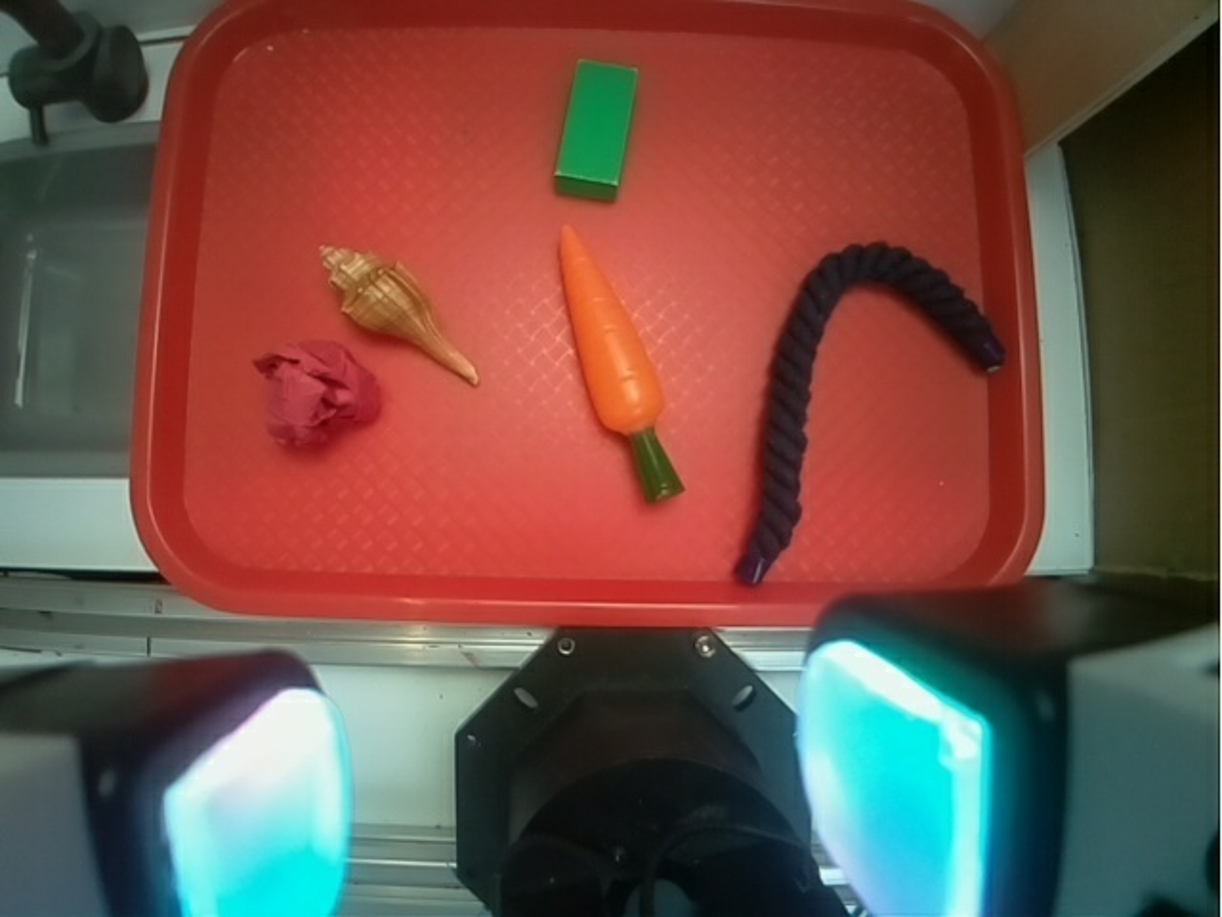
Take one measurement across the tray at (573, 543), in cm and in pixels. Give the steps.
Actual size ≈ 41.7 cm
Edges: (144, 312), (1033, 312)
Apparent size = 1033 − 144 = 889 px
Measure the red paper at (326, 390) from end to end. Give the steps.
Actual size ≈ 4.5 cm
Edges: (267, 407), (374, 378)
Apparent size = √((374 − 267)² + (407 − 378)²) = 111 px
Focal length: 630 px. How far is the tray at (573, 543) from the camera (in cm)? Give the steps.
Distance = focal length × actual size ÷ apparent size = 630 × 41.7 ÷ 889 = 29.6 cm
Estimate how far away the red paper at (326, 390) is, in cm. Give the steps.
Distance = focal length × actual size ÷ apparent size = 630 × 4.5 ÷ 111 = 25.5 cm
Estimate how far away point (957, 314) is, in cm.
29.1
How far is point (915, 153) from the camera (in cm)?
30.3
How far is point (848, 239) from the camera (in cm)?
30.0
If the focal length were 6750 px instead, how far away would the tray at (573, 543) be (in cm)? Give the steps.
Distance = focal length × actual size ÷ apparent size = 6750 × 41.7 ÷ 889 = 316.6 cm
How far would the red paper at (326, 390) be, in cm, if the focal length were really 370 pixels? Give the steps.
Distance = focal length × actual size ÷ apparent size = 370 × 4.5 ÷ 111 = 15.0 cm
